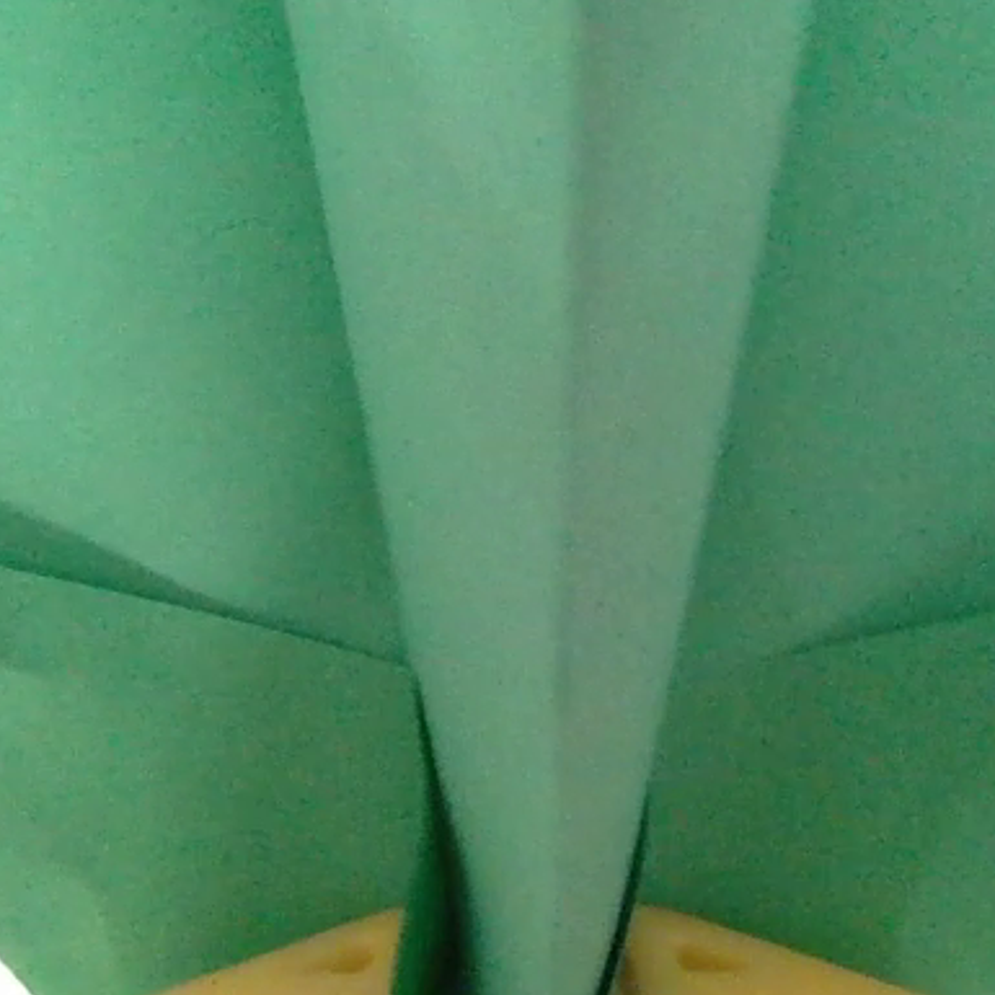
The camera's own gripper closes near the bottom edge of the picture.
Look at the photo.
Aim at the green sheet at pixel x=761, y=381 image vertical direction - up
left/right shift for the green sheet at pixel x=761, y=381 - right 0.017 meters
